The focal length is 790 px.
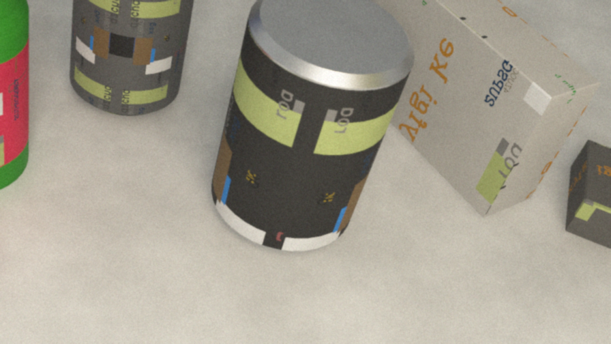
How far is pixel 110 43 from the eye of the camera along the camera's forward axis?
393 millimetres

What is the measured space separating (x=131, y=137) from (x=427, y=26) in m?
0.172

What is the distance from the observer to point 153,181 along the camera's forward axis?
0.402m

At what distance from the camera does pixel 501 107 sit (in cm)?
41.0

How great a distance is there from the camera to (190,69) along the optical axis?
475mm

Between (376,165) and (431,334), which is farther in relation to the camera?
(376,165)

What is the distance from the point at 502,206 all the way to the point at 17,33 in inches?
10.62

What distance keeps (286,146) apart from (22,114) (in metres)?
0.123

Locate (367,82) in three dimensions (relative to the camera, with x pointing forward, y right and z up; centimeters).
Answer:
(31.9, 2.5, 3.6)

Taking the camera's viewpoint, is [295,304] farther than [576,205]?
No

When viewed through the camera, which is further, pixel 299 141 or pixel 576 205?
pixel 576 205

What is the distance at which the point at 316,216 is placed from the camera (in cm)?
36.9

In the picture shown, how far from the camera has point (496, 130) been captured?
16.40 inches

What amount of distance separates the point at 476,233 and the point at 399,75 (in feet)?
0.448

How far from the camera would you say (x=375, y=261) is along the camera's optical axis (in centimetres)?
39.9

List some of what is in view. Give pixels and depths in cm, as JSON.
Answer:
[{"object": "can", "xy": [307, 118], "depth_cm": 32.7}, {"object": "box", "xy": [486, 97], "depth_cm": 41.6}]

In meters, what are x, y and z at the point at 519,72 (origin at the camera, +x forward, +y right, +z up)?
(0.395, 0.107, 0.050)

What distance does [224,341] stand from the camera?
13.52 inches
